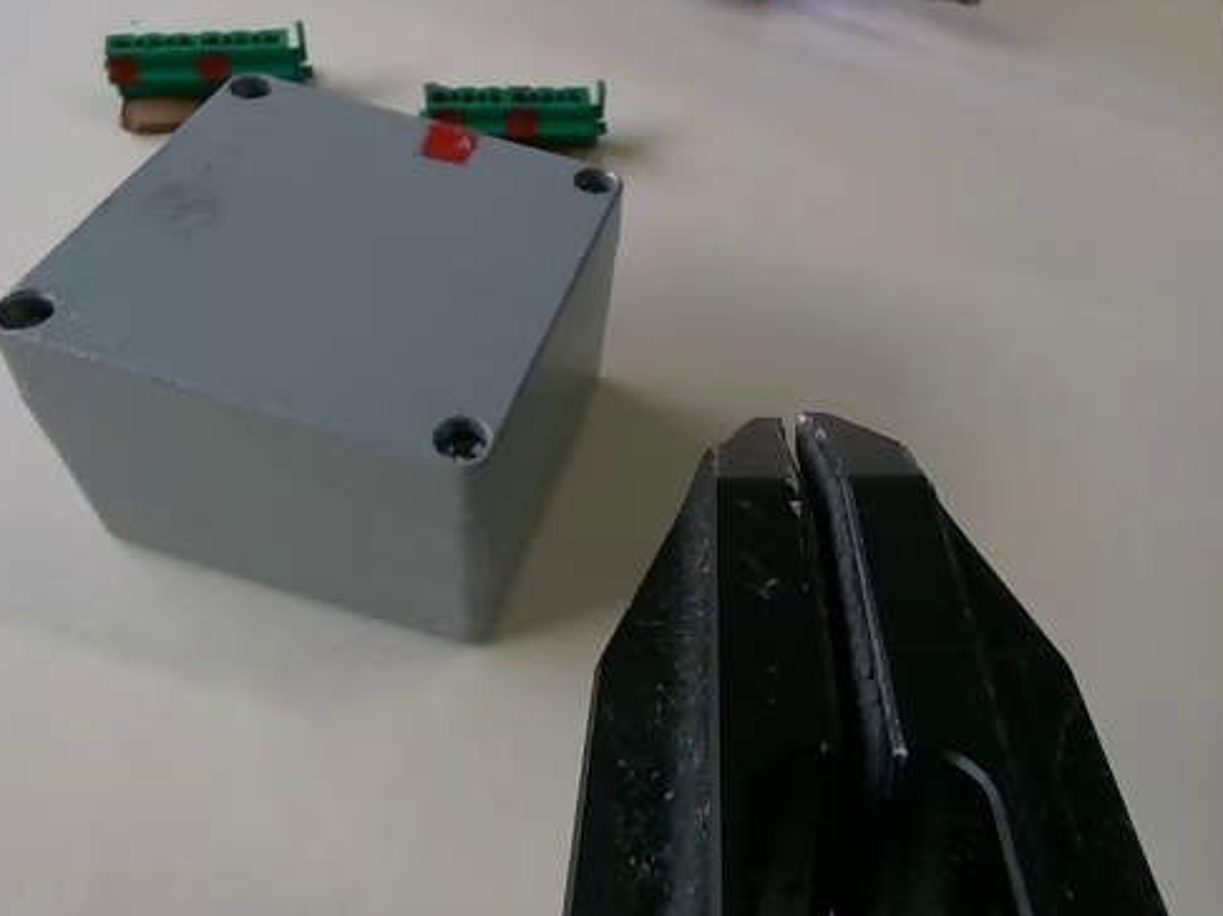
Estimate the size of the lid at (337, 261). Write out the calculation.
Physical size ≈ 7.6 cm
Opposite edges: (114, 193), (552, 327)
Apparent size = √((552 − 114)² + (327 − 193)²) = 458 px
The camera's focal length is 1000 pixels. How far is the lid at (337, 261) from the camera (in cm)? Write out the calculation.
Distance from the camera = focal length × physical size ÷ apparent size = 1000 × 7.6 ÷ 458 = 16.6 cm
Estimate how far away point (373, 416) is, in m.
0.139
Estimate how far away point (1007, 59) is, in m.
0.347
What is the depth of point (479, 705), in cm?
17.0
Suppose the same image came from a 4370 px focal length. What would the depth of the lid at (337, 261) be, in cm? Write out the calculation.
Distance from the camera = focal length × physical size ÷ apparent size = 4370 × 7.6 ÷ 458 = 72.5 cm
